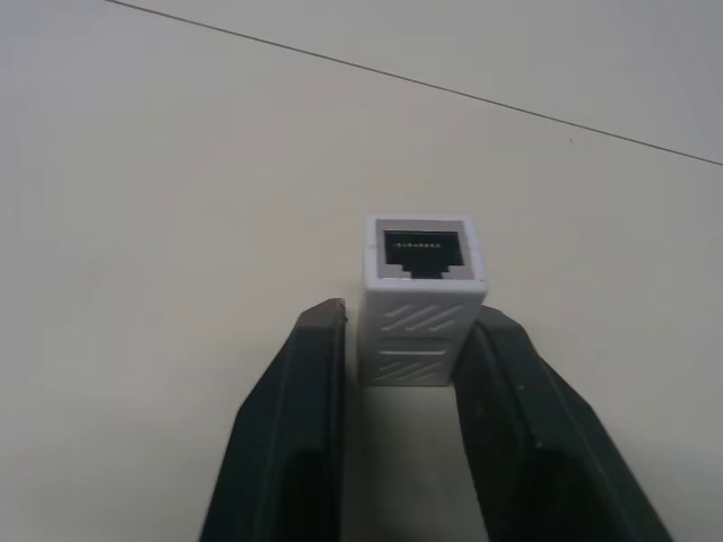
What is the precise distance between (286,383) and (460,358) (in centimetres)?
3.5

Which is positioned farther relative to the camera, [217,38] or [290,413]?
[217,38]

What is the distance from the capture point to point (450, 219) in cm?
8.0

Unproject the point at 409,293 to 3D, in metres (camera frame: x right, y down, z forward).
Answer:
(0.008, 0.003, 0.073)

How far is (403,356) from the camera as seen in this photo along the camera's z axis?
0.283ft

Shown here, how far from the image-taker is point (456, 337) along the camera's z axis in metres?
0.08

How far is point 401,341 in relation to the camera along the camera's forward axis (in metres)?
0.08

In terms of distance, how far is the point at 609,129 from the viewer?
161 millimetres

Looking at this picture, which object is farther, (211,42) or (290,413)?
(211,42)

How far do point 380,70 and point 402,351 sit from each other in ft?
0.43

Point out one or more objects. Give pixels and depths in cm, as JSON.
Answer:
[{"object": "white coupler", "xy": [424, 298], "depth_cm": 7.4}]

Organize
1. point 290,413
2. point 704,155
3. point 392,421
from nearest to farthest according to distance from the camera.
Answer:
point 290,413
point 392,421
point 704,155

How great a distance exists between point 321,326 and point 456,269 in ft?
0.08

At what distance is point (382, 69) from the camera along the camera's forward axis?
0.17 metres

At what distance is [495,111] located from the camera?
0.16 m

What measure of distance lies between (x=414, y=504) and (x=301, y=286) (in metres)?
0.05

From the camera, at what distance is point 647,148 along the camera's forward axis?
156 mm

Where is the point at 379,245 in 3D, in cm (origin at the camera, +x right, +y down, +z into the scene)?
(0.3, -0.5, 7.7)
